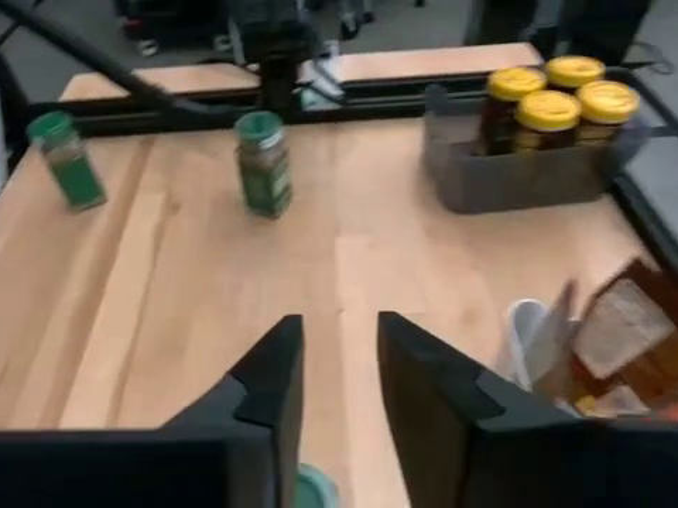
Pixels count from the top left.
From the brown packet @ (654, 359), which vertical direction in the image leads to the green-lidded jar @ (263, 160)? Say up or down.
up
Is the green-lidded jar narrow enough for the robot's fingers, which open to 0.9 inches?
no
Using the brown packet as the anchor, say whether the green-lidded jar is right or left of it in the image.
left
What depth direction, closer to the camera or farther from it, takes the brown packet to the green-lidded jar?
farther
